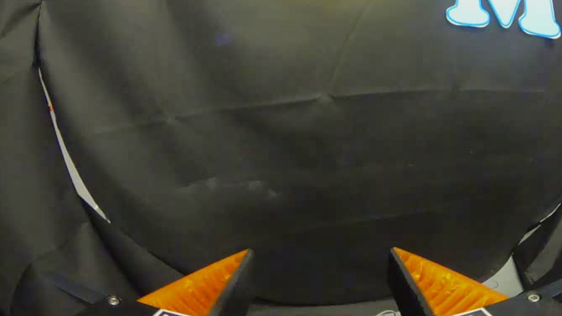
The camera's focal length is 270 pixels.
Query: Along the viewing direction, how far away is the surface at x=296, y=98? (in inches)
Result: About 21.1in.
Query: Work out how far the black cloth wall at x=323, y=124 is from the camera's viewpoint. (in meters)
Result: About 0.558m.
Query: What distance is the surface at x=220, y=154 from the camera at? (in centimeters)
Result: About 58.0cm.
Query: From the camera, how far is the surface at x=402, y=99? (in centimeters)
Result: About 52.5cm.
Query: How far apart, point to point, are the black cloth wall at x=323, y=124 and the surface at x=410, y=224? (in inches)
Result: About 15.6in.
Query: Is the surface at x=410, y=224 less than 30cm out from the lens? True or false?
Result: False.
